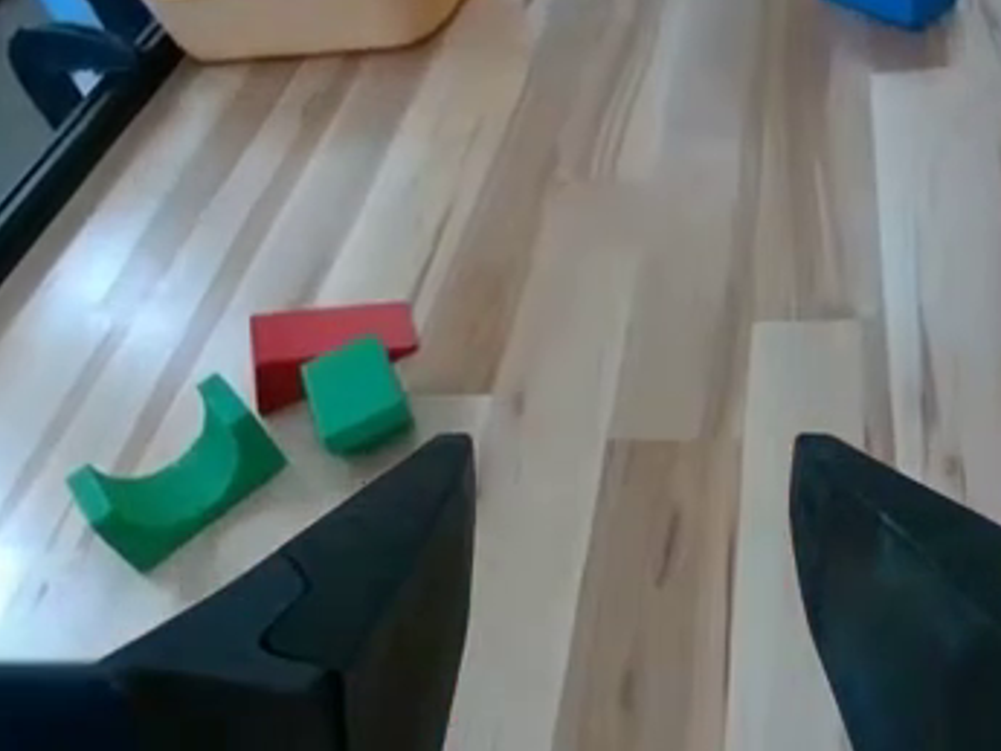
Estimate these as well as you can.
**How far from the camera would you say the red block located at (x=297, y=334) is? Answer in a sentence.**
The red block located at (x=297, y=334) appears at a camera distance of 34.8cm.

**What is the depth value of the green cube located at (x=355, y=398)? Answer in a sentence.**
The camera sees the green cube located at (x=355, y=398) at a depth of 31.4cm.

**How wide does the hand have to open to take the green cube located at (x=355, y=398)? Answer in a sentence.**
Width-wise, the green cube located at (x=355, y=398) comes in at 3.0cm.

